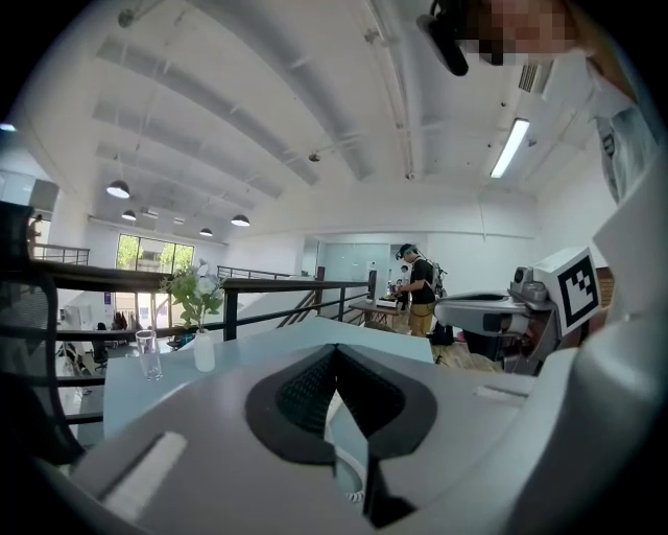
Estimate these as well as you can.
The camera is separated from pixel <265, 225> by 5.021m.
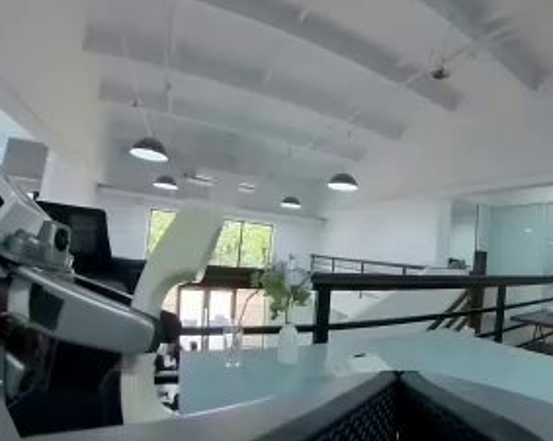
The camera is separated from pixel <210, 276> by 1.058m.
